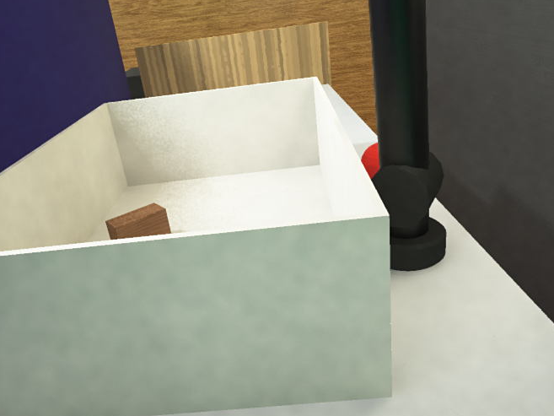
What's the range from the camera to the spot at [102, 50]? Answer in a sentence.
In this image, the depth of the spot at [102, 50] is roughly 145.2cm.
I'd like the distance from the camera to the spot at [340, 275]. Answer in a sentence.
The distance between the lens and the spot at [340, 275] is 35.9cm.
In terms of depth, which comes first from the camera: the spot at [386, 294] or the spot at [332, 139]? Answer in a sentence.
In the comparison between the spot at [386, 294] and the spot at [332, 139], the closer to the camera is the spot at [386, 294].
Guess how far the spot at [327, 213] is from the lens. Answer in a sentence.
From where the picture was taken, the spot at [327, 213] is about 74.3cm away.
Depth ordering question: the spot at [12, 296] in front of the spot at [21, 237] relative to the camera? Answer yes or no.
yes
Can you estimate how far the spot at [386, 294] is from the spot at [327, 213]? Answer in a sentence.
The straight-line distance between the spot at [327, 213] and the spot at [386, 294] is 38.1cm.
